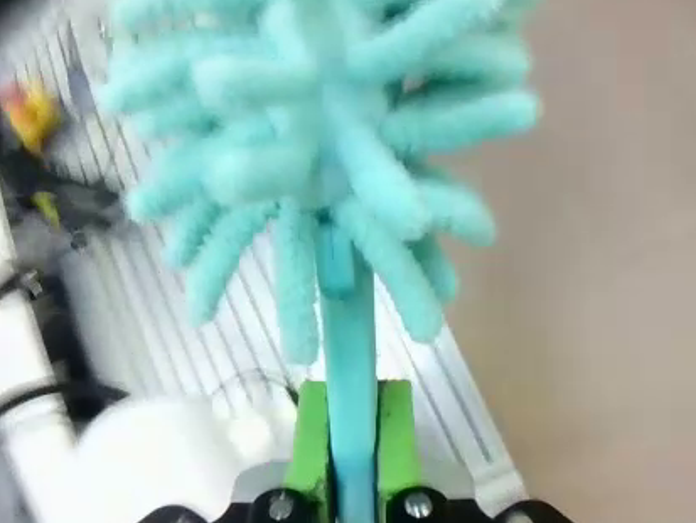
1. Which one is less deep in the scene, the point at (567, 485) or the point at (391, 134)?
the point at (391, 134)
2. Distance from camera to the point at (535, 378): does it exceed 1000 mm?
no
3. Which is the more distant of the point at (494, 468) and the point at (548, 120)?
the point at (494, 468)
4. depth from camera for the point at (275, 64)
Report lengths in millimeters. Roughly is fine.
around 86 mm
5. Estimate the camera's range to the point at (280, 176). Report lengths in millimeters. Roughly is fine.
around 91 mm
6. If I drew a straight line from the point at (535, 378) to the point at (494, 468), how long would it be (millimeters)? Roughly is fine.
around 183 mm
